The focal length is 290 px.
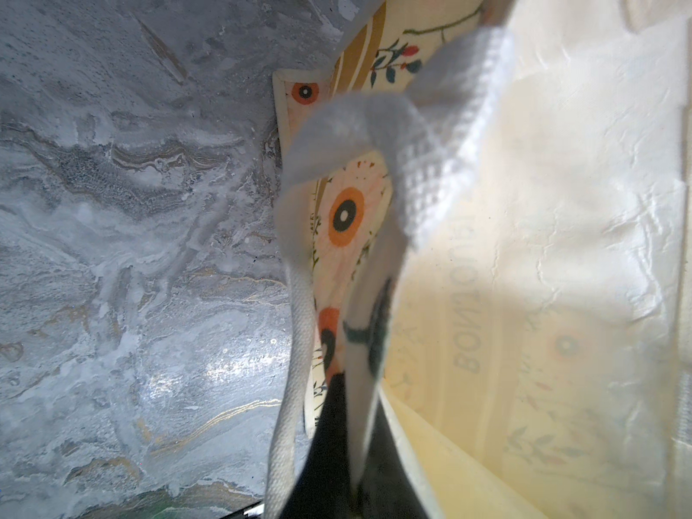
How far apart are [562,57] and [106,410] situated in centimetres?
40.7

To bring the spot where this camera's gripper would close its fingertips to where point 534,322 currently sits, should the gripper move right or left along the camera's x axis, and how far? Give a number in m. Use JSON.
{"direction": "right", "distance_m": 0.146}

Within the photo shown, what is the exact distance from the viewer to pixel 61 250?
0.238 metres

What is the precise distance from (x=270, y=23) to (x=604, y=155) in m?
0.305

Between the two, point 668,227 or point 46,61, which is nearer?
point 668,227

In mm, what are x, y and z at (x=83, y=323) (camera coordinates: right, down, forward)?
(-214, 49, 249)

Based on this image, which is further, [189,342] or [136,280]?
[189,342]

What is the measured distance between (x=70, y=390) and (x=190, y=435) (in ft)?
0.339

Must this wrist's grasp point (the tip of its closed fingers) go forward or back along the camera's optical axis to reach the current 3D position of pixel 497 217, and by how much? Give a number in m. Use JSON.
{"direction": "forward", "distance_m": 0.124}

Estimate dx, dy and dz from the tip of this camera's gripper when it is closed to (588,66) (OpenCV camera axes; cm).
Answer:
(13.5, -14.9, 5.8)

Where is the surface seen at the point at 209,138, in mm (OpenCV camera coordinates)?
(-125, -105, 269)

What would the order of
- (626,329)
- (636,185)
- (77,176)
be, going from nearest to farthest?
(636,185), (626,329), (77,176)

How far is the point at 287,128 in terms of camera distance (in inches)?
11.50

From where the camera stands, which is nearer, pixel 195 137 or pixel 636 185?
pixel 636 185

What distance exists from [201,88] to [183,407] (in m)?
0.276

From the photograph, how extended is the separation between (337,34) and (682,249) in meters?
0.347

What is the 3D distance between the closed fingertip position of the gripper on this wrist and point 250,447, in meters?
0.275

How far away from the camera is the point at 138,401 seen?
27.0 centimetres

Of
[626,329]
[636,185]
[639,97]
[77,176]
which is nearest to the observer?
[639,97]

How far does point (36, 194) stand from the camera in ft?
0.750

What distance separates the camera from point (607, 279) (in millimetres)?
213

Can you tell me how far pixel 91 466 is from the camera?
26.1 cm

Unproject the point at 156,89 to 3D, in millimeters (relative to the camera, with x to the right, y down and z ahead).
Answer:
(-163, -137, 250)

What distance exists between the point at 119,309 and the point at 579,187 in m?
0.374

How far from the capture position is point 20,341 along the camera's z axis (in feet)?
0.769

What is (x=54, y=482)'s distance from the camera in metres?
0.253

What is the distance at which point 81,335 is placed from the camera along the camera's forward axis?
24.9 cm
